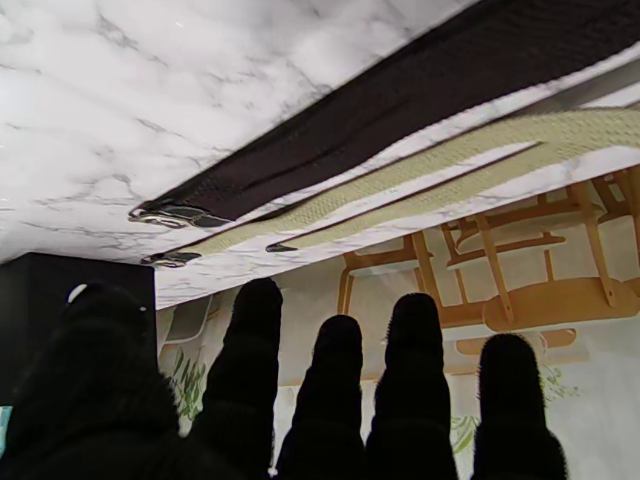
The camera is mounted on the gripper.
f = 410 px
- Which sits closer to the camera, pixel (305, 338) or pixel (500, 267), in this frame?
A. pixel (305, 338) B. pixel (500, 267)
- B. pixel (500, 267)
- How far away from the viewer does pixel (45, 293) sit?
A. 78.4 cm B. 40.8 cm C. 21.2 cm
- B. 40.8 cm
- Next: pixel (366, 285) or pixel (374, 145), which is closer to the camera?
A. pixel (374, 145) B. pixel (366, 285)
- A. pixel (374, 145)
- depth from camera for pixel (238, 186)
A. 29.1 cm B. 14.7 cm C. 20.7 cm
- A. 29.1 cm
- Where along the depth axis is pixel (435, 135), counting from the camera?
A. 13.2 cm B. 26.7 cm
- B. 26.7 cm
